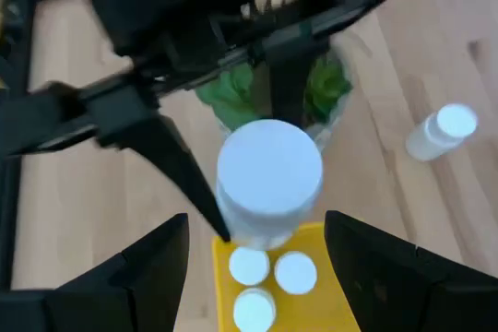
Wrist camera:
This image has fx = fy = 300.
Query: Suppose the fingers open to 100 mm. Is the bottle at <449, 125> narrow enough to slip between them? Answer in JSON.
Result: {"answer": true}
Query: Say right or left: which way should the bottle move to be centred horizontally in this photo? Answer in JSON.
Result: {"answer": "left"}
Query: how far and which way, in camera directions (left/right, up/down, forward/back), is the bottle at <449, 125> from the bright yellow shallow plastic basket at <314, 312>? Use millimeters. A rough figure will do. Positive means right and down and forward. Answer in JSON.
Result: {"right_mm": 127, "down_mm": -197, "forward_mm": -27}
